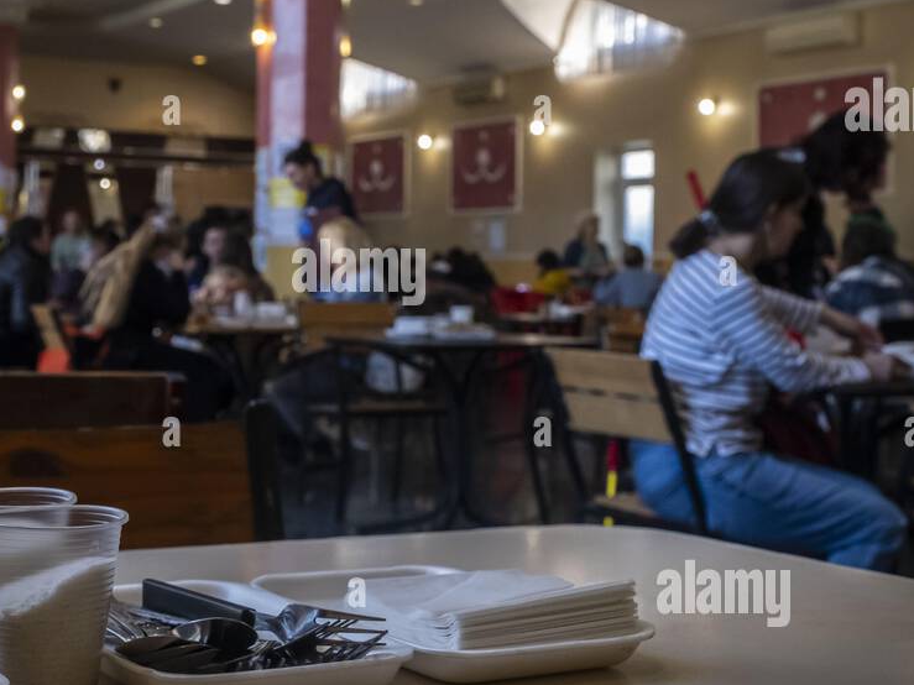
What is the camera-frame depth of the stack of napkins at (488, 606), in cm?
96.3
